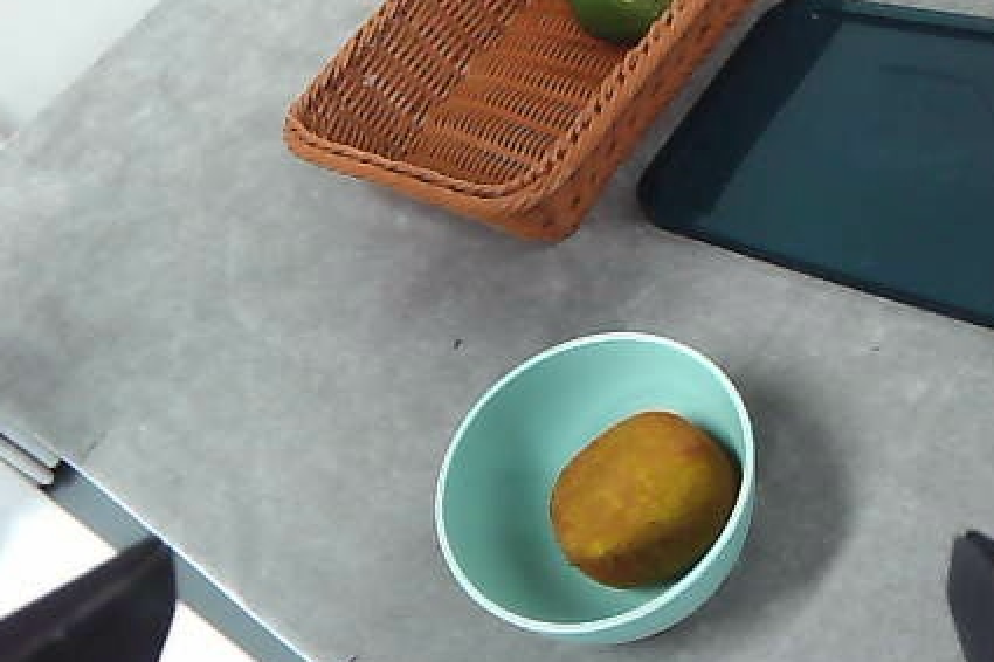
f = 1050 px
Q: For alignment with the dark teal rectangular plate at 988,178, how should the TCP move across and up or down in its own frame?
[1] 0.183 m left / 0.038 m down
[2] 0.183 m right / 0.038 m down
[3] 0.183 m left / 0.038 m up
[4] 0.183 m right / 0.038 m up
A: 2
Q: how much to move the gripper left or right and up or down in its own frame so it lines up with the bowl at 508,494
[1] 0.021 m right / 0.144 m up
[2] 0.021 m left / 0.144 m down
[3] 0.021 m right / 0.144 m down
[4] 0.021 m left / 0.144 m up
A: 2
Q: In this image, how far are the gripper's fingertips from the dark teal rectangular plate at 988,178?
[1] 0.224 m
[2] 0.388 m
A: 2
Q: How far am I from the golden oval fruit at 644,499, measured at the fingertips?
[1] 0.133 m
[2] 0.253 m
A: 2
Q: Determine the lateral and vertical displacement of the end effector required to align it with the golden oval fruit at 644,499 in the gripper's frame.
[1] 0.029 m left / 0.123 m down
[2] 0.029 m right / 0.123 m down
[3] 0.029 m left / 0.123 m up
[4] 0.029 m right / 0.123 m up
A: 2
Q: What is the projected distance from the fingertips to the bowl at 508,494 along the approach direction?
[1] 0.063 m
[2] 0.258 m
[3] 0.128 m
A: 2
